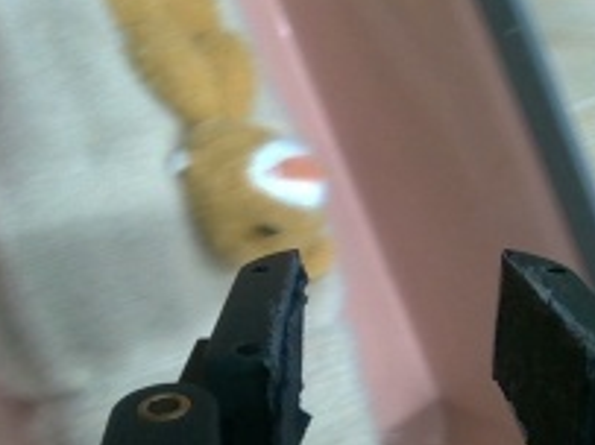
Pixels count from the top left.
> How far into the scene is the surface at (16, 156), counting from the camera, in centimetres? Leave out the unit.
14.1
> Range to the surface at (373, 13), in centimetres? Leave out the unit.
20.1
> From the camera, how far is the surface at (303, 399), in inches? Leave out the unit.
6.4
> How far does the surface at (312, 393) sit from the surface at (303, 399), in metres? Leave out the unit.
0.003
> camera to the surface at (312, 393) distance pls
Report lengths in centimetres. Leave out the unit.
16.3
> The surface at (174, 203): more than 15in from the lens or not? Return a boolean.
false
